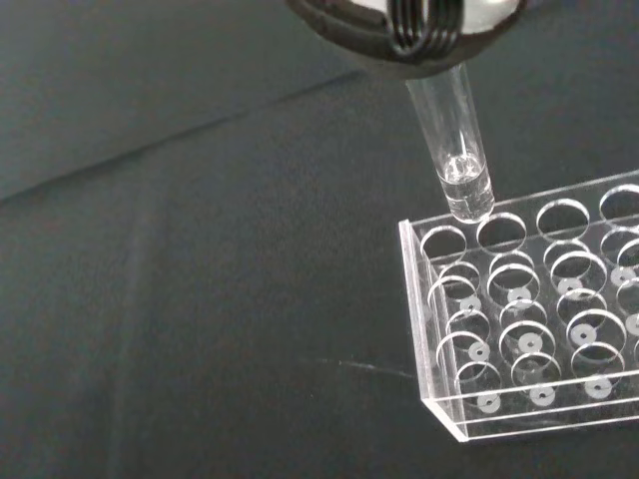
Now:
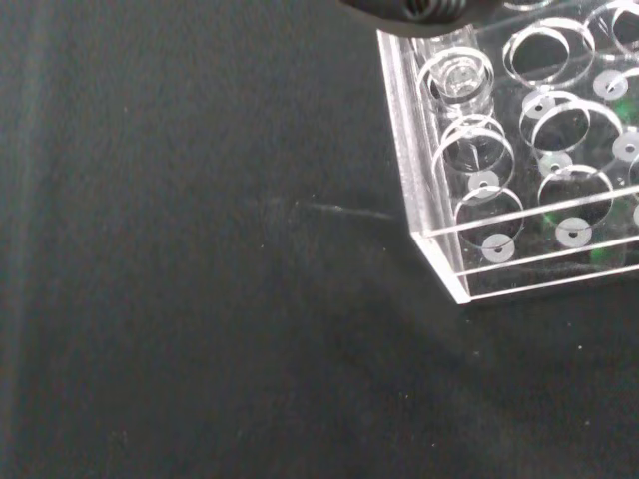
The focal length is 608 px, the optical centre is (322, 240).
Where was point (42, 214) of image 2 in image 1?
[141, 362]
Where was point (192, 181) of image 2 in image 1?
[259, 340]
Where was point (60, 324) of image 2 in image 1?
[153, 452]
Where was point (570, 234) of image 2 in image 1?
[540, 394]
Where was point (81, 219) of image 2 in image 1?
[172, 367]
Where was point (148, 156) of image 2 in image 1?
[225, 319]
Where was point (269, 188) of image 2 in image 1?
[318, 348]
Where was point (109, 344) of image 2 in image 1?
[192, 470]
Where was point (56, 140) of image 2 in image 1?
[154, 303]
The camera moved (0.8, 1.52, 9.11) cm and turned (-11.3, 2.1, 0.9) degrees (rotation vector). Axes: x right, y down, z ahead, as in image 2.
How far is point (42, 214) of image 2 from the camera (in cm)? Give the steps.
In image 1: (141, 362)
Lens distortion: small
Without the rotation = (141, 362) rotated by (11.3, -2.1, -0.9) degrees = (121, 244)
Parallax in x = 121 - 42 = 79 px
Pixels from centre = 121 - 322 = -201 px
Depth = (focal length * move right - pixels from centre * move ahead) / parallax = (608 * 0.8 - (-201) * 9.11) / 79 = (486.4 - (-1831.11)) / 79 = 2317.51 / 79 = 29.3 cm
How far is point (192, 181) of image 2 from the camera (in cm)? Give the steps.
In image 1: (259, 340)
Lens distortion: small
Without the rotation = (259, 340) rotated by (11.3, -2.1, -0.9) degrees = (238, 220)
Parallax in x = 238 - 192 = 46 px
Pixels from centre = 238 - 322 = -84 px
Depth = (focal length * move right - pixels from centre * move ahead) / parallax = (608 * 0.8 - (-84) * 9.11) / 46 = (486.4 - (-765.24)) / 46 = 1251.64 / 46 = 27.2 cm
